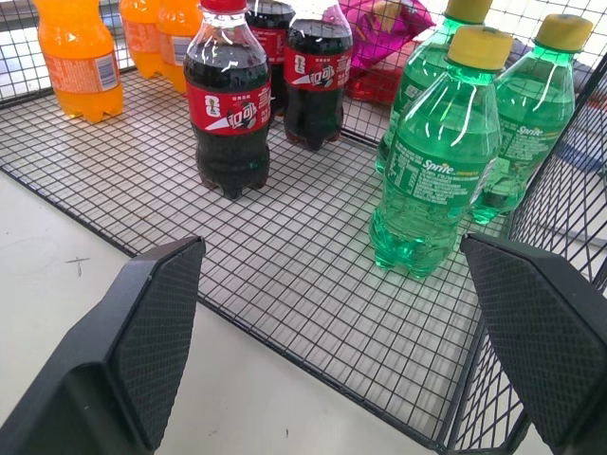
What gripper opening do I need for the green bottle at (448,139)?
A) 3.0 cm
B) 5.4 cm
B
Tell me the distance between the camera and the green bottle at (448,139).
A) 31.2 cm
B) 20.0 cm
B
From the image, estimate how long the green bottle at (448,139) really is.
A) 42.0 cm
B) 15.2 cm
C) 25.3 cm
D) 69.7 cm
B
